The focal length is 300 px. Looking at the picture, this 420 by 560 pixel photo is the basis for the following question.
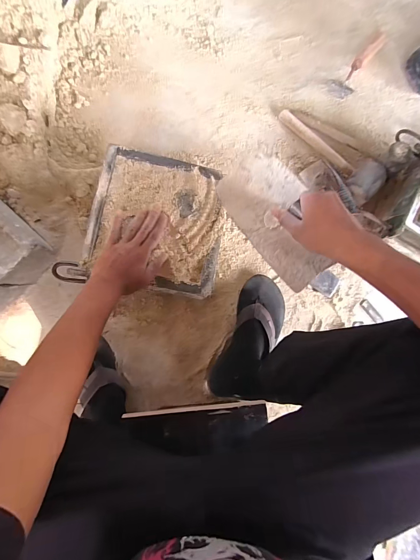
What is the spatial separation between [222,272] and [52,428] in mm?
463

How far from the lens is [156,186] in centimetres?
55.4

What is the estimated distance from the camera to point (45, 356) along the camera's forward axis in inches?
13.09

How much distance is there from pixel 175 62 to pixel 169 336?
63.3 centimetres

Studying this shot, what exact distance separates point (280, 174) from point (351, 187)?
0.259 metres

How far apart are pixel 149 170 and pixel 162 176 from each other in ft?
0.086

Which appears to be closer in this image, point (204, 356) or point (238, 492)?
point (238, 492)

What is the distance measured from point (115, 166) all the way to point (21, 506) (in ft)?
1.630

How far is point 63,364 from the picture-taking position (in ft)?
1.078

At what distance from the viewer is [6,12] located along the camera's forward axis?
57.8 centimetres

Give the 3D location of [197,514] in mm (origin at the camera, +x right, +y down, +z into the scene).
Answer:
(-14, 256, 330)

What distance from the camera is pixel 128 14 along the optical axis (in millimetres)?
689

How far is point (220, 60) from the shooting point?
2.372ft

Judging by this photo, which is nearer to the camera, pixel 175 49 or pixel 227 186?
pixel 227 186

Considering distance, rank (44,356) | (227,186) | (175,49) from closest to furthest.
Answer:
(44,356) → (227,186) → (175,49)

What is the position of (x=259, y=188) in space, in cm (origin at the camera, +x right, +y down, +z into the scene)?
(8.4, -15.3, 50.5)

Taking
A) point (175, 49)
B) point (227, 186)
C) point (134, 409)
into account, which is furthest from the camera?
point (175, 49)

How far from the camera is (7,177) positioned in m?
0.625

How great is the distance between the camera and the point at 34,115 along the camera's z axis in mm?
597

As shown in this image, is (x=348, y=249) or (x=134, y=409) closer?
(x=348, y=249)

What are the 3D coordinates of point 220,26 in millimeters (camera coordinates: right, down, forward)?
(26, -623, 741)

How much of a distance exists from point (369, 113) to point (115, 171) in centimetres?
64.5

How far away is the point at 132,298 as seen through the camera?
65.6cm
